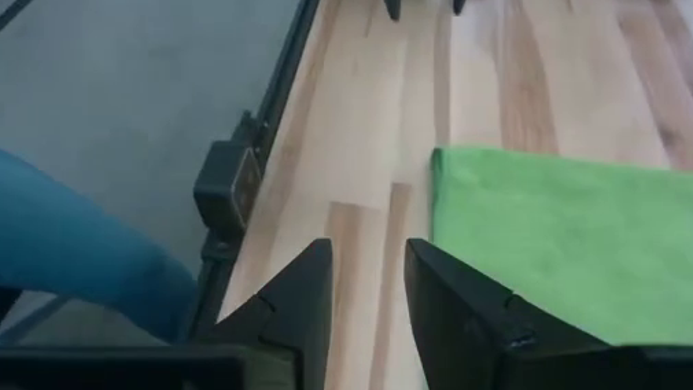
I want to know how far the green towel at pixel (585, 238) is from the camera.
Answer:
Maybe 32.8 cm.
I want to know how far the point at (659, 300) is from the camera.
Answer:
Maybe 30.6 cm.
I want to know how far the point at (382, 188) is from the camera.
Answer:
Maybe 33.9 cm.
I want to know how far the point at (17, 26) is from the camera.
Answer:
Maybe 135.2 cm.
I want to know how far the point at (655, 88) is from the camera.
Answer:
Maybe 43.4 cm.
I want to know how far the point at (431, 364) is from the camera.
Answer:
Maybe 8.8 cm.
